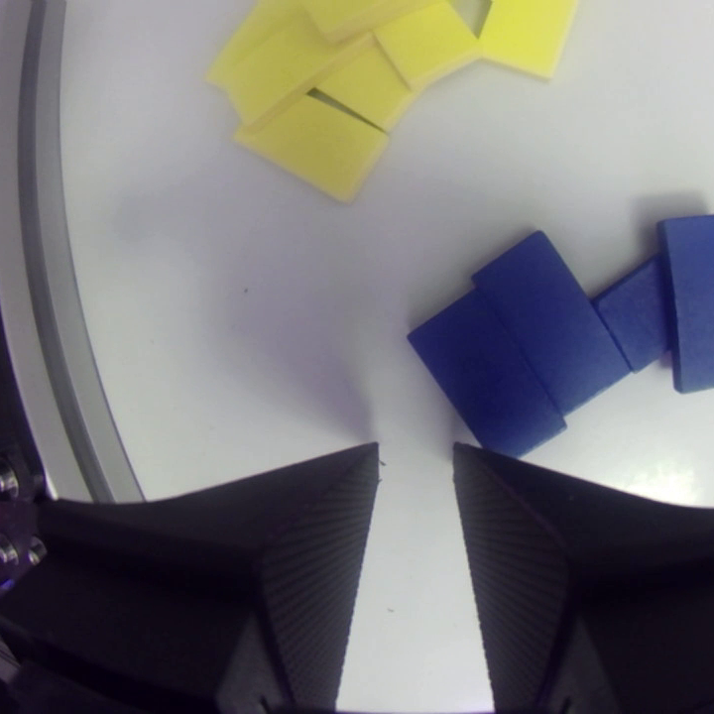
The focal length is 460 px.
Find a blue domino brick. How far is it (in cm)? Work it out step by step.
Pixel: (463, 343)
Opposite edges: (441, 312), (534, 447)
Size in the image = sqrt((534 - 441)**2 + (447 - 312)**2) = 164 px
Actual size ~ 4.1 cm
Depth = focal length * actual size / size in the image = 460 * 4.1 / 164 = 11.5 cm
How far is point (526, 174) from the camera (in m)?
0.108
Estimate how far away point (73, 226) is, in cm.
13.6
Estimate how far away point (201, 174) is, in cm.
12.3
